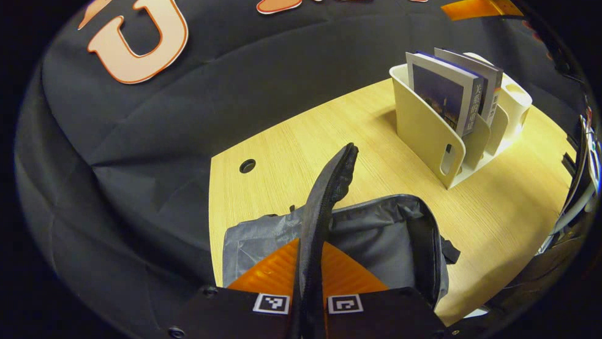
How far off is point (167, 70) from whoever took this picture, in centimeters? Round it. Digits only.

39

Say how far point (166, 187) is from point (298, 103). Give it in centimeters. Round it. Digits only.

66

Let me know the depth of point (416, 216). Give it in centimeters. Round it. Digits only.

29

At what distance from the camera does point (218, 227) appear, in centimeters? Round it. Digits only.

46

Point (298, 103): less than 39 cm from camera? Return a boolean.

false

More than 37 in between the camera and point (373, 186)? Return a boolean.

false

